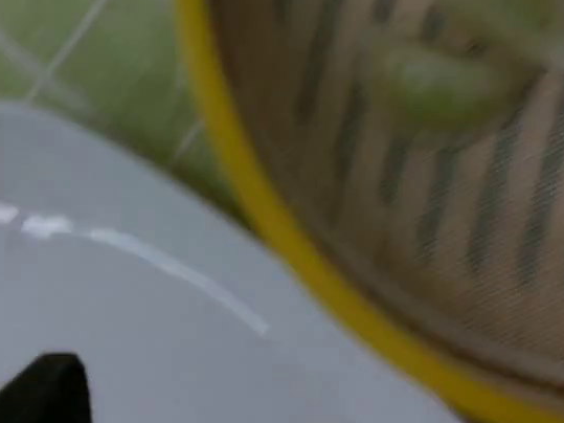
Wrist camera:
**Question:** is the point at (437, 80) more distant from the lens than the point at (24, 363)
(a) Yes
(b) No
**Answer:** (b) No

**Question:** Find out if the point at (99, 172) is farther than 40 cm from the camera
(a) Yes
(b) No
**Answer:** (b) No

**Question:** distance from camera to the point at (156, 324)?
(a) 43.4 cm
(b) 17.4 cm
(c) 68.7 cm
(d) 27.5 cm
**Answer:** (d) 27.5 cm

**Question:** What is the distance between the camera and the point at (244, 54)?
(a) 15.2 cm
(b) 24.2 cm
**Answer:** (b) 24.2 cm

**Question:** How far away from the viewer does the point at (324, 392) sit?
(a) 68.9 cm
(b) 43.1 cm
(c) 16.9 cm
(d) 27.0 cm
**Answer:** (d) 27.0 cm

